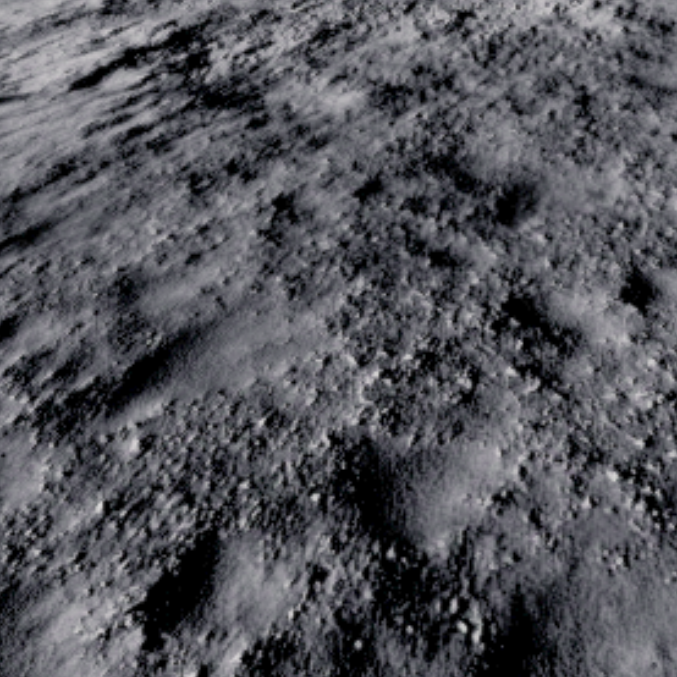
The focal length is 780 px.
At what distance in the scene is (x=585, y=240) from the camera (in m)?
7.55

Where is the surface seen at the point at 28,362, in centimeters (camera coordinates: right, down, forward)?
(-253, 10, 749)

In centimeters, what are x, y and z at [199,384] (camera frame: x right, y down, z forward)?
(-102, 29, 664)

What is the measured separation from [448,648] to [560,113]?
868 centimetres

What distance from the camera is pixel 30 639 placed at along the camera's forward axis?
4.88 meters

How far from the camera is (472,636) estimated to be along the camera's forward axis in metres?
4.19

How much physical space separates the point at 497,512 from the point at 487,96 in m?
9.04

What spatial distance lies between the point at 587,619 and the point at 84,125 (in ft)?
43.3

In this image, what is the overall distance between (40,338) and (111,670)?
396 cm

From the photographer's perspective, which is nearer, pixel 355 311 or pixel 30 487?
pixel 30 487

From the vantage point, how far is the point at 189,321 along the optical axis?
24.9ft

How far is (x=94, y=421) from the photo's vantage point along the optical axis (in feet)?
21.4

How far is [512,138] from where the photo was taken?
1046 cm

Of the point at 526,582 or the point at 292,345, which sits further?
the point at 292,345

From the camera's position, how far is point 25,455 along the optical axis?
632 centimetres

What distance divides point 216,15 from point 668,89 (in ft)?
54.0

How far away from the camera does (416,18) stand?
18382 millimetres

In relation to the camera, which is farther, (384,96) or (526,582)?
(384,96)

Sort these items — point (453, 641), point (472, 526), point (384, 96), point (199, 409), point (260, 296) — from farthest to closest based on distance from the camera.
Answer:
point (384, 96), point (260, 296), point (199, 409), point (472, 526), point (453, 641)

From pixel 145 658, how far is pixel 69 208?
750cm

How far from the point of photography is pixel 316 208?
9418mm

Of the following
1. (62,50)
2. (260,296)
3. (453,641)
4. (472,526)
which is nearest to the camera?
(453,641)

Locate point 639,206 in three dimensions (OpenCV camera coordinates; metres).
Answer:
(3.25, -1.40, 8.01)
